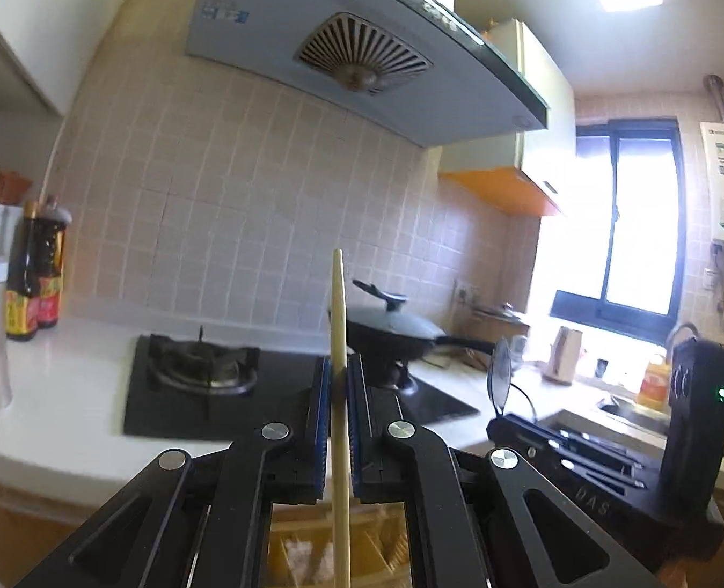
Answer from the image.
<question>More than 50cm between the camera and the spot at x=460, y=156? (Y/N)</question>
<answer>Y</answer>
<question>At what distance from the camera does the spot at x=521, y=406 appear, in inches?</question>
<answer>around 32.1in</answer>
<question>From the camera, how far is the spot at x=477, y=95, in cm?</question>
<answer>around 70.4cm</answer>
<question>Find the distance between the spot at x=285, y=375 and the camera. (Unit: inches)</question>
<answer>around 27.5in</answer>
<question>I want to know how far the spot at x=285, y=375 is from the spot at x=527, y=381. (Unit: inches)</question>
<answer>around 36.3in</answer>
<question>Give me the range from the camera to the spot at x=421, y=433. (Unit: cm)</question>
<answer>around 8.3cm</answer>
